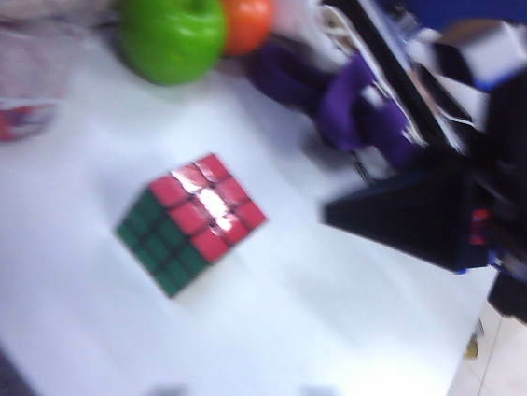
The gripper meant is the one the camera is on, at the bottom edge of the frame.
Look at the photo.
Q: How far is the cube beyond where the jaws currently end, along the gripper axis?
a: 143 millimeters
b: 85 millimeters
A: a
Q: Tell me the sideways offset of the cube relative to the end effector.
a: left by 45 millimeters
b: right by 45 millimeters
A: a
